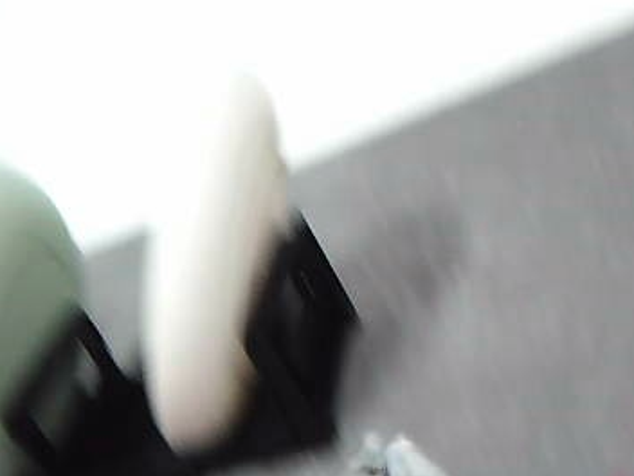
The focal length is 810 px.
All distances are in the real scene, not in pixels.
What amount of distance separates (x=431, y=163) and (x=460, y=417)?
33.3cm

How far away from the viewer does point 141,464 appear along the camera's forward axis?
17.52 inches

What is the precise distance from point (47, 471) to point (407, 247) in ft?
0.884

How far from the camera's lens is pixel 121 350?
64.2 centimetres

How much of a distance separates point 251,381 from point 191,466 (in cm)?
6.3

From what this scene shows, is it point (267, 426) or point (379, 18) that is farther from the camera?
point (379, 18)

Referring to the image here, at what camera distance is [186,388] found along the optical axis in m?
0.385

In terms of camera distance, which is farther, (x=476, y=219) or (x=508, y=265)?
(x=476, y=219)

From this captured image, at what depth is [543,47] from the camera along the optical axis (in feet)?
2.479

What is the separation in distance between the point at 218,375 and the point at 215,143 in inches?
4.35

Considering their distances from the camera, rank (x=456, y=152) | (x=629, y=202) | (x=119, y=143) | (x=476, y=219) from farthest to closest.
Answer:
(x=119, y=143) → (x=456, y=152) → (x=476, y=219) → (x=629, y=202)

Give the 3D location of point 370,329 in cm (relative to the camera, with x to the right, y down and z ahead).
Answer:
(3.3, 5.6, 49.9)

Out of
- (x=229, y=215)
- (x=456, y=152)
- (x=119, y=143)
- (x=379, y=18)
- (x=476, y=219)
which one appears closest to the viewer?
(x=229, y=215)

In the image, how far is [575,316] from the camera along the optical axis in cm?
41.1

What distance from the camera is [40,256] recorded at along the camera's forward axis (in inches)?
19.64

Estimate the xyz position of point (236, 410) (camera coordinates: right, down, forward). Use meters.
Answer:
(-0.042, 0.089, 0.419)

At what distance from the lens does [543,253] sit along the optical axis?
480 millimetres

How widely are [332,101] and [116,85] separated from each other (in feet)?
0.690

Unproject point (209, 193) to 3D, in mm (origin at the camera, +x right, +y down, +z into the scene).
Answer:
(-46, -19, 362)

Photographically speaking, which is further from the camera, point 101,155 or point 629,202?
point 101,155

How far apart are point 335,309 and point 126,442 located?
15.2 centimetres

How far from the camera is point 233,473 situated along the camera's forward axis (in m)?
0.438

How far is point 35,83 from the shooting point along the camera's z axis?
32.85 inches
